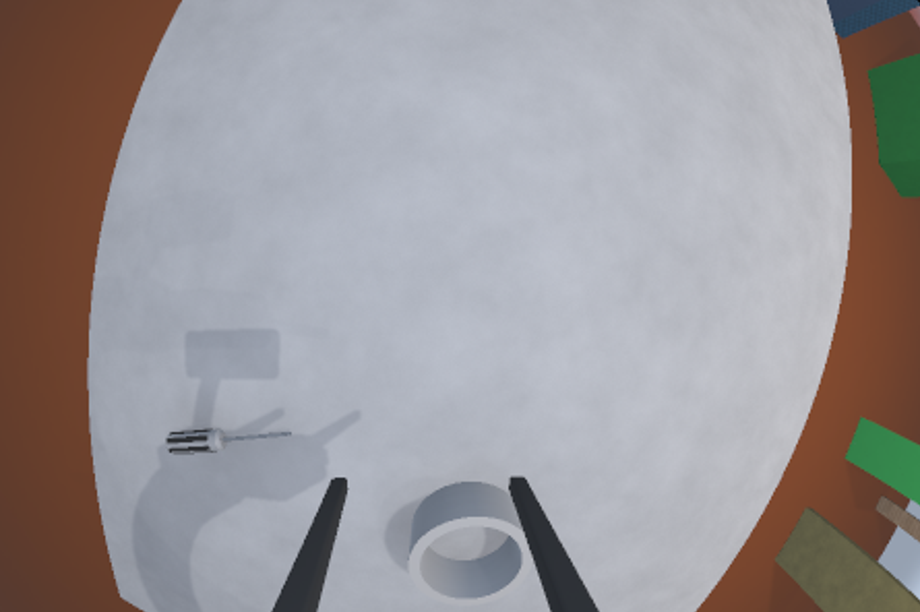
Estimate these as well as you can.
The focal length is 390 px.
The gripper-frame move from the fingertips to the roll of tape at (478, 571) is 0.051 meters right, 0.184 meters down and 0.132 meters forward.
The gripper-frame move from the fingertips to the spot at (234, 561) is 0.185 meters left, 0.218 meters down and 0.158 meters forward.
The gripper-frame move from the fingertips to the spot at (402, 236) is 0.013 meters left, 0.079 meters up and 0.167 meters forward.
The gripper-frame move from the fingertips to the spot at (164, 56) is 0.231 meters left, 0.271 meters up and 0.187 meters forward.
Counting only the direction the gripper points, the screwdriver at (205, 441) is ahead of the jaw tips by 0.148 meters.
